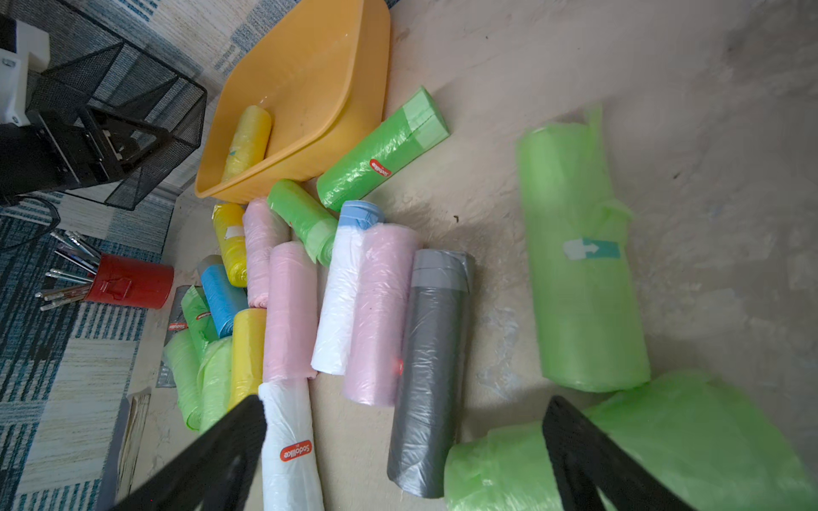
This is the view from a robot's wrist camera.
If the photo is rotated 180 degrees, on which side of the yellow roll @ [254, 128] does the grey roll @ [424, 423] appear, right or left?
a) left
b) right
a
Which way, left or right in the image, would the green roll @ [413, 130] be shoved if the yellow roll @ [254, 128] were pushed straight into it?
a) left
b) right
b
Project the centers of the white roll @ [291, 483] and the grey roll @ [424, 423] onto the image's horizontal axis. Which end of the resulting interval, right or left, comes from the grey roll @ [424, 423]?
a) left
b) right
b
